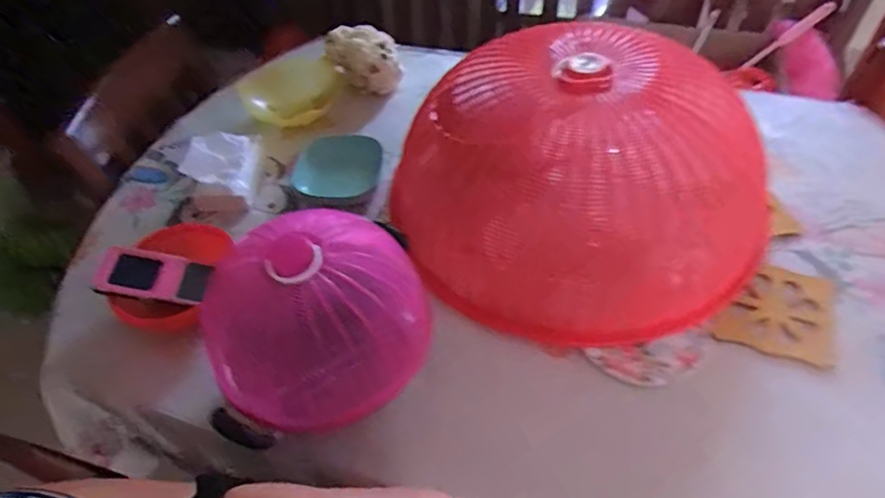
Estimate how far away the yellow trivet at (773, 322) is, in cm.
76.7
